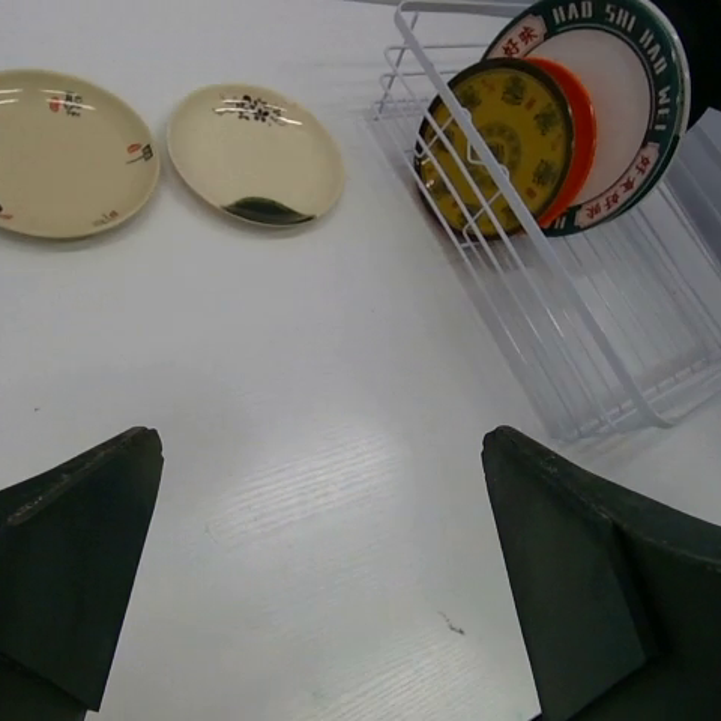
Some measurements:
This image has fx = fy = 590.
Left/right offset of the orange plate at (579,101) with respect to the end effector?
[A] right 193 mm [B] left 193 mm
A
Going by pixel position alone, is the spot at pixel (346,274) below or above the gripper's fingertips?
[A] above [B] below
A
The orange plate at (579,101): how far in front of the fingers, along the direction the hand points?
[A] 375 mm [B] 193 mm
A
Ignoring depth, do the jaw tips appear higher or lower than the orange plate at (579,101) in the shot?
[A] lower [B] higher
A
